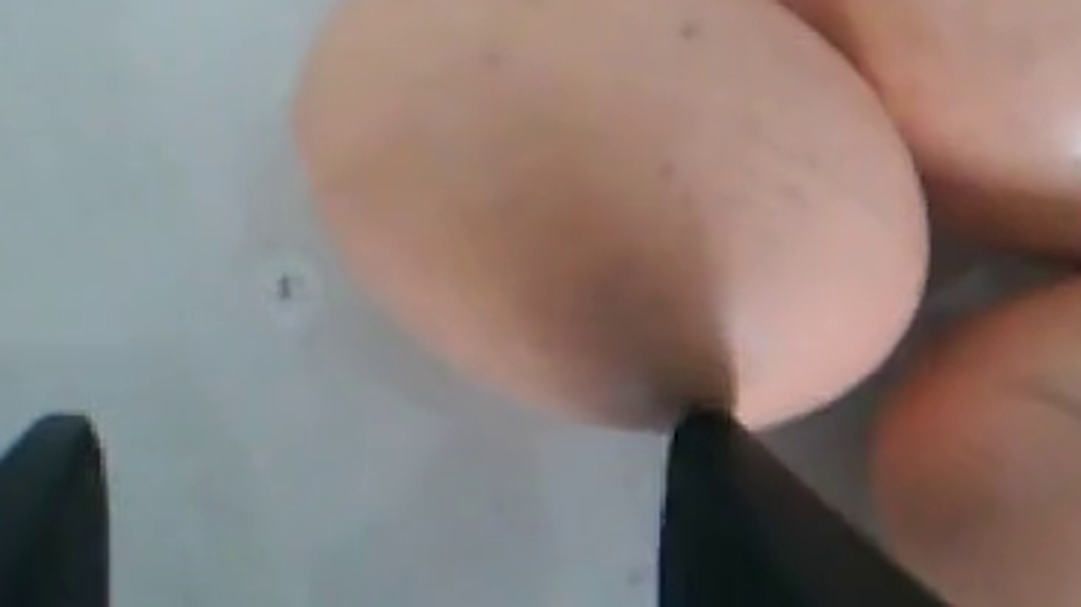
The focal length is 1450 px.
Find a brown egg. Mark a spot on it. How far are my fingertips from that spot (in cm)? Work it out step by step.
Where the fingertips would meet: pixel (402, 515), depth ≈ 12.0 cm
Brown egg: pixel (605, 175), depth ≈ 11.6 cm
Forward = object depth - fingertip depth = 11.6 - 12.0 = -0.4 cm
Right of the fingertips ≈ 1.6 cm
Down from the fingertips ≈ -2.8 cm
Total distance = sqrt(forward^2 + right^2 + down^2) = sqrt((-0.4)^2 + 1.6^2 + (-2.8)^2) = 3.2 cm
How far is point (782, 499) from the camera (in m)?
0.101
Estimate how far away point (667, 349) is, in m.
0.116
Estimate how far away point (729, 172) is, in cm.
11.7
